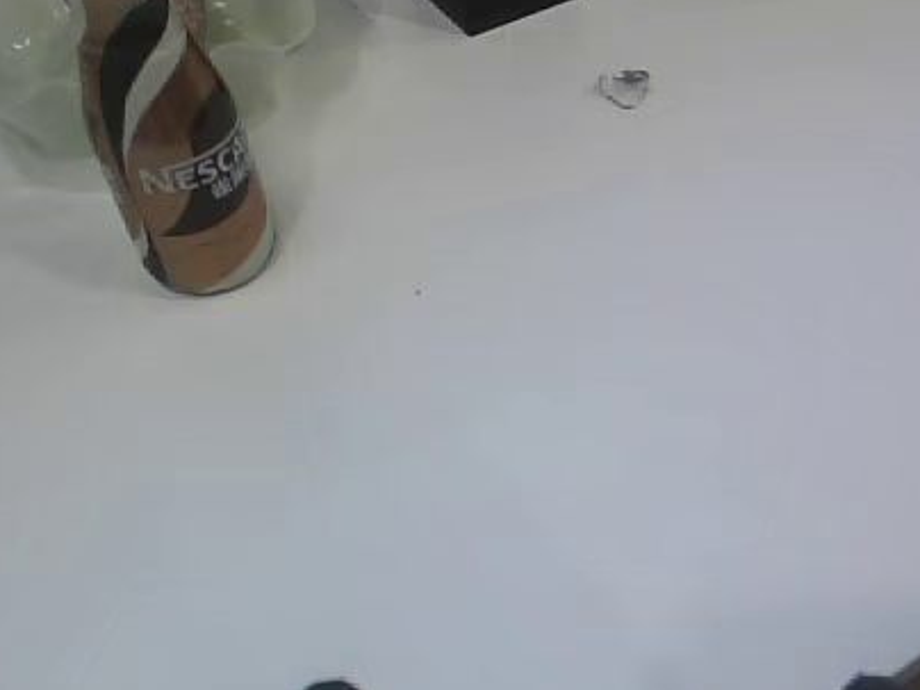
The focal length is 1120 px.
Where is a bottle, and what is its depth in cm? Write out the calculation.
Position in the image: (169, 135)
Edges: (92, 142), (226, 91)
Size in the image = √((226 - 92)² + (142 - 91)²) = 143 px
Physical size ≈ 5.3 cm
Depth = focal length · physical size / size in the image = 1120 · 5.3 / 143 = 41.5 cm
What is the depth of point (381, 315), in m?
0.477
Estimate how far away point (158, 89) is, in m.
0.413
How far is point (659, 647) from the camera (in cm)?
37.9
